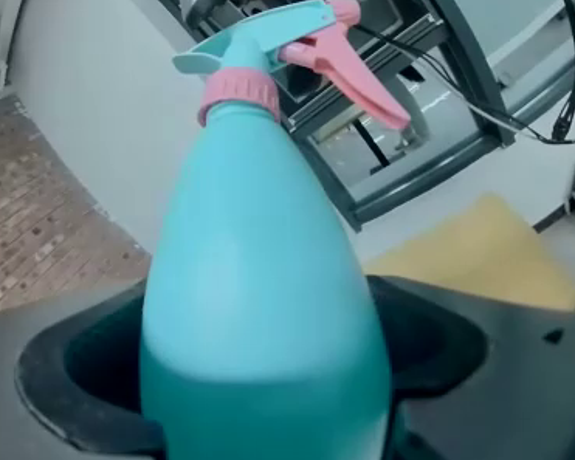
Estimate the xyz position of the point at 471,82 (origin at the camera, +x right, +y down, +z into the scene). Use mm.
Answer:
(914, -630, 831)

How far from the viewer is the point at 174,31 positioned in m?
0.66

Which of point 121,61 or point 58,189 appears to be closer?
point 121,61

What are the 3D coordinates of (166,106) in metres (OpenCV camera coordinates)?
(-0.486, -0.480, 0.768)

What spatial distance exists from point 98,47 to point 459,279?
1498mm

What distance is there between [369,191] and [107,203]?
1.69 m

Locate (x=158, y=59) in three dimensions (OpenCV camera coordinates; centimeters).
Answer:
(-48.7, -62.5, 64.5)

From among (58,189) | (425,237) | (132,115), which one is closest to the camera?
(425,237)

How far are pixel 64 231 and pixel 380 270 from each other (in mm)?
1581

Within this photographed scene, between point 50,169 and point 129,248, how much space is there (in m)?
0.74

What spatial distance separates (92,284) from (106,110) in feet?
3.19

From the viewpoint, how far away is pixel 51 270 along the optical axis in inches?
37.01

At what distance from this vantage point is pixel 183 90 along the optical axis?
0.72m

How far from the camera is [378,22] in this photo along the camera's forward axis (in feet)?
2.88

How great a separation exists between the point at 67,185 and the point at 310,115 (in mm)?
1542

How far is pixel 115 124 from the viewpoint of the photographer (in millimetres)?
862

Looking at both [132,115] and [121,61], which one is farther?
[132,115]

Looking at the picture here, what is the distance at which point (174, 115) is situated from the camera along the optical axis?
793 millimetres

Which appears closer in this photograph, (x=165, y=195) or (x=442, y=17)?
(x=442, y=17)

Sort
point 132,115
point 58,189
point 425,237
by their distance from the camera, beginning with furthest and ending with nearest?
point 58,189
point 132,115
point 425,237

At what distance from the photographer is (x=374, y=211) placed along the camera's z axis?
137.2 cm

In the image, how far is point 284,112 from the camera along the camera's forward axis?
101.2 centimetres

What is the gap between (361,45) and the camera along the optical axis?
37.28 inches
